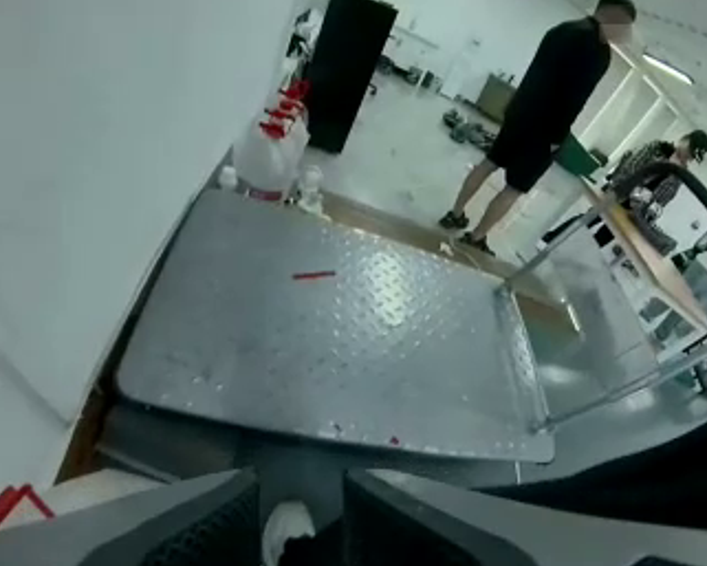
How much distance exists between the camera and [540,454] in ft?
2.571

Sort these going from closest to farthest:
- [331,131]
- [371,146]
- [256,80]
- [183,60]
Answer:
[183,60], [256,80], [331,131], [371,146]

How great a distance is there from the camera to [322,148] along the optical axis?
2384mm

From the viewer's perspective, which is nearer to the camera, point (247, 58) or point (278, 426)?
point (278, 426)

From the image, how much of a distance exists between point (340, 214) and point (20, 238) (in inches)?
58.81

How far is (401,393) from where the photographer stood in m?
0.738

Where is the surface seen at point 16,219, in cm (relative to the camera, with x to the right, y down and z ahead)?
(-35.7, -7.9, 25.1)

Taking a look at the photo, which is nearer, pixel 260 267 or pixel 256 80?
pixel 260 267

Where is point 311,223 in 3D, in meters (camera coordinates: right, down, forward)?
(-0.121, -0.177, 0.970)

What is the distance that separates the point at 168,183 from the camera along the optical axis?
68.9cm

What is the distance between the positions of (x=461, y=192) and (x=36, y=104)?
2343 millimetres

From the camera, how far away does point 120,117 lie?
40.2cm

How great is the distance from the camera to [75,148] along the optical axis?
0.321 metres

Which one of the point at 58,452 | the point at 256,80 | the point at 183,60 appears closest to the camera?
the point at 58,452

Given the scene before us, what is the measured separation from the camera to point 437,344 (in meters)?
0.873

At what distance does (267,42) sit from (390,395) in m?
1.431

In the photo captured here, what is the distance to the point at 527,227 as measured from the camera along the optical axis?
3140mm

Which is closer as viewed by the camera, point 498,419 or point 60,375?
point 60,375

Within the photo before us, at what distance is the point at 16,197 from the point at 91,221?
0.178 meters

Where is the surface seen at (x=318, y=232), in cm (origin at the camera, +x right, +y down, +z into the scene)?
(-10.0, -14.7, 95.5)

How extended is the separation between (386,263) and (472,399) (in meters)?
0.446

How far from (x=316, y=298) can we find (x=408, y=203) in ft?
5.695

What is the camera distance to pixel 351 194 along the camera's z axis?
213.2 centimetres
